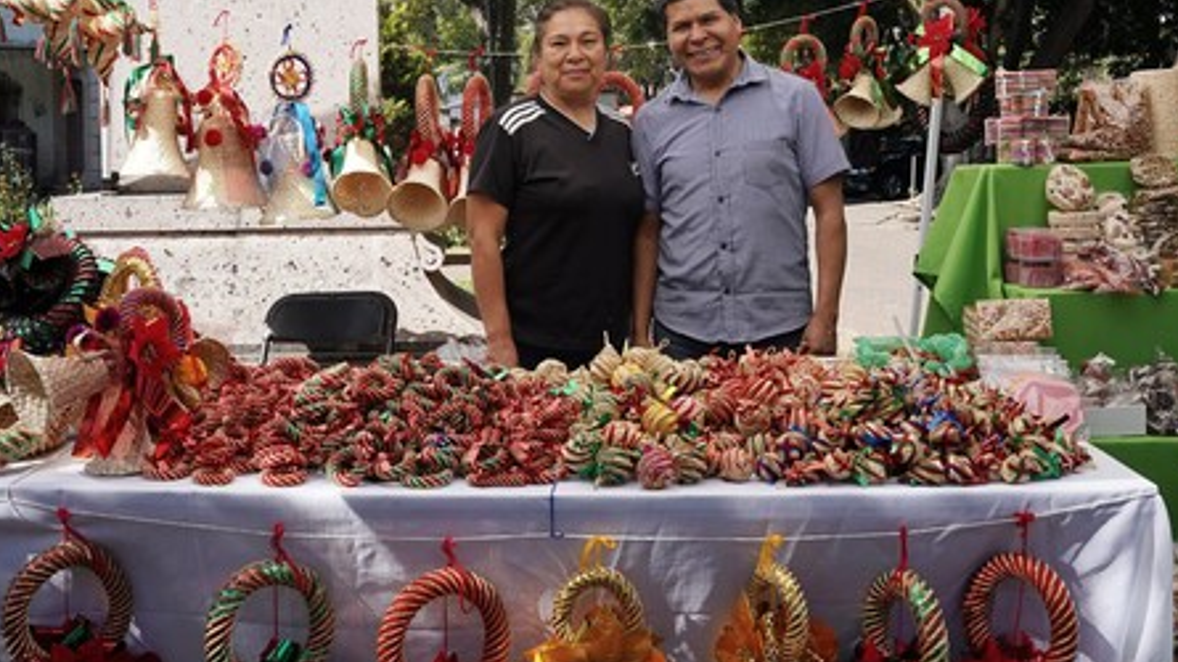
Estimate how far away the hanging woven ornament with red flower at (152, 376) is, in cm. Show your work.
Opposite edges: (184, 302), (86, 468)
Real size: about 35.6 cm
Size in the image = sqrt((184 - 86)^2 + (468 - 302)^2) = 193 px
Focal length: about 1190 px
Distance from the camera = focal length * real size / size in the image = 1190 * 35.6 / 193 = 219.5 cm
